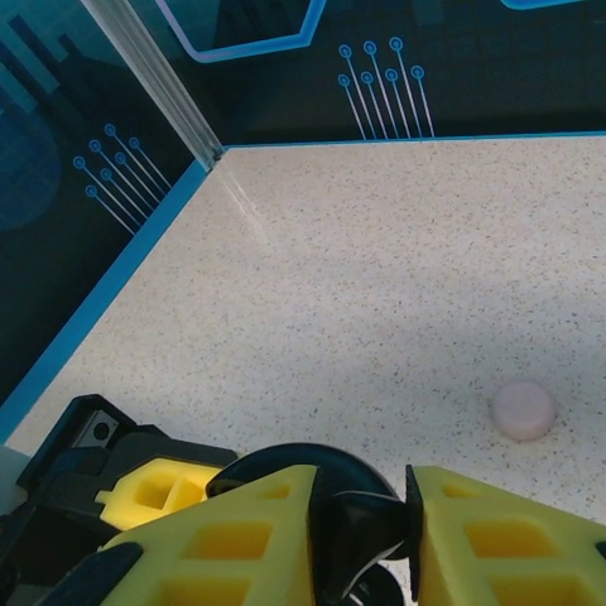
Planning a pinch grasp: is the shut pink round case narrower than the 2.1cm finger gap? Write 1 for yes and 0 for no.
0
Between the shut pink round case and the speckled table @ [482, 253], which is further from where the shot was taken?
the speckled table
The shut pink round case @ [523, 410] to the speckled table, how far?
19.1cm
